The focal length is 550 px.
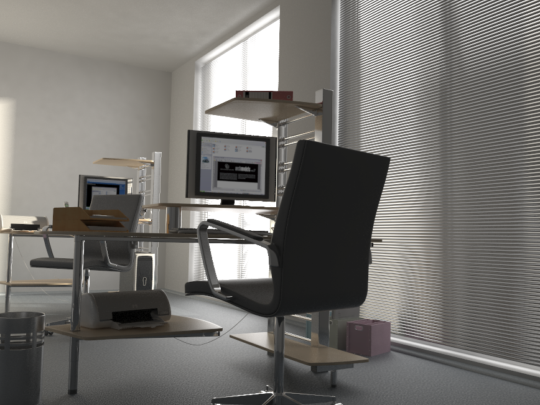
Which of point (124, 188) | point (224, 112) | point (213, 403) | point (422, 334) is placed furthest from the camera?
point (124, 188)

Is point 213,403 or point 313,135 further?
point 313,135

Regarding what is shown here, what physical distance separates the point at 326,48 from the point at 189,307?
292cm

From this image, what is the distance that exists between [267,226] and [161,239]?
2.78m

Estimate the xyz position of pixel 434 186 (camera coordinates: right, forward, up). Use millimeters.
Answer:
(1058, 3568, 104)

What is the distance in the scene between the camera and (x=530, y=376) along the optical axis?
9.35 ft

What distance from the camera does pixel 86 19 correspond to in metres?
5.81

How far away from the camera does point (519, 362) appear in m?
3.07

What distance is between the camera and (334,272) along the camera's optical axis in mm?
2017

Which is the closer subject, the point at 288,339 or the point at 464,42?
the point at 288,339

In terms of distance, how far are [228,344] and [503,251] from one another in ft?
6.05

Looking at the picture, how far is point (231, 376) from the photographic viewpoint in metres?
2.87

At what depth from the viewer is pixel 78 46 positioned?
666cm

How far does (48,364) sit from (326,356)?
1524 mm

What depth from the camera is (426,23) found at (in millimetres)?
3704

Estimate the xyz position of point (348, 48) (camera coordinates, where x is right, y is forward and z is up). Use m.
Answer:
(0.62, 4.41, 1.22)

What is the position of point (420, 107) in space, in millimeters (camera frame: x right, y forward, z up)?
(1004, 3712, 636)

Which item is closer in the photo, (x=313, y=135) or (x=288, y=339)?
(x=288, y=339)

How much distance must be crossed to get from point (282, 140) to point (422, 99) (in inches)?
39.5

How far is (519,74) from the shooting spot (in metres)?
3.09

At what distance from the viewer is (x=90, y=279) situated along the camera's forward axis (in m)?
6.91

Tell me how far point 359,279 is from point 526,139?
59.9 inches

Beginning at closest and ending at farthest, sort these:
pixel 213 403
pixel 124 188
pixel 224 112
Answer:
pixel 213 403 < pixel 224 112 < pixel 124 188
